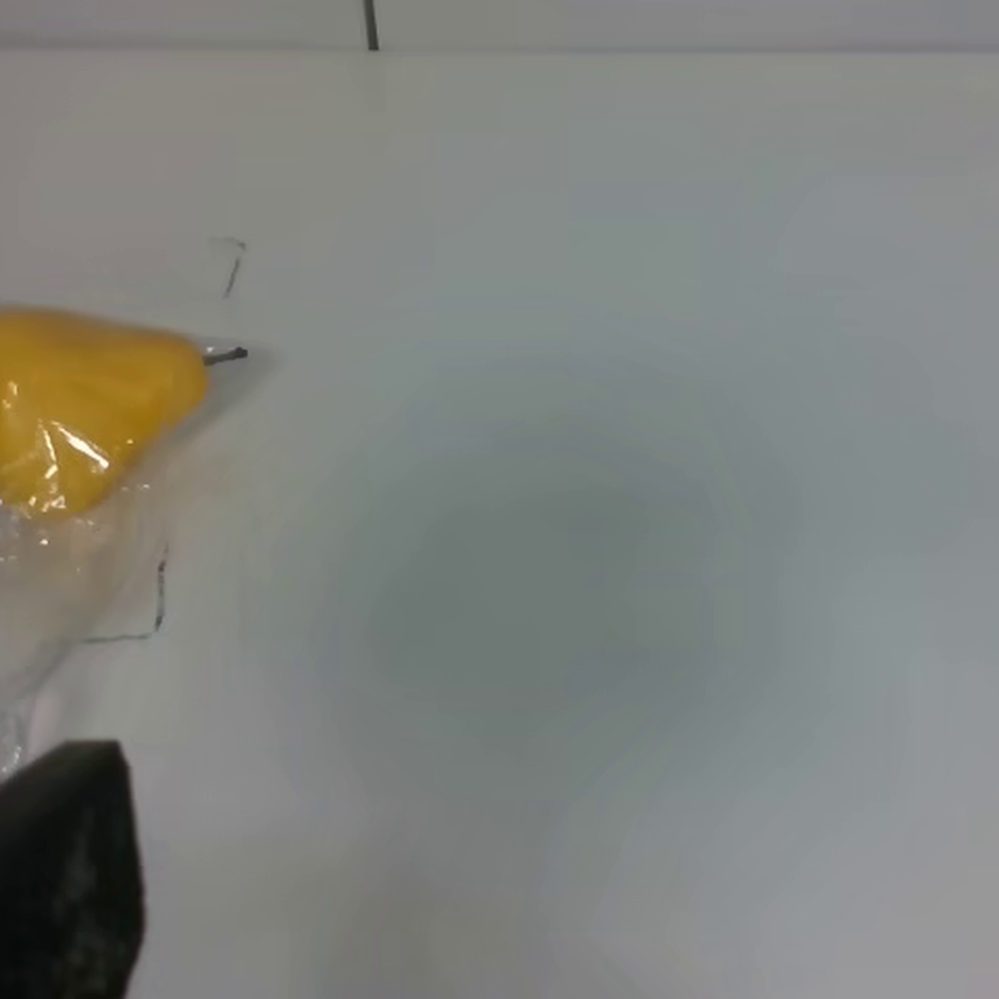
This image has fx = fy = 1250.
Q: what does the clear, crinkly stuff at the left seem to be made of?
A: thin clear plastic
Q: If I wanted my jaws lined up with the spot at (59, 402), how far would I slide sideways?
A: left: 19.8 centimetres
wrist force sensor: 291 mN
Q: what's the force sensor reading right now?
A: 291 mN
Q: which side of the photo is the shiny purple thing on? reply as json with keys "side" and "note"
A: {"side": "left", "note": "the shiny thing is yellow, not purple"}
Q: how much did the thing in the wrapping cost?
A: can't tell from a photo
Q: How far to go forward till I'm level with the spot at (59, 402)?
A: 36.6 centimetres
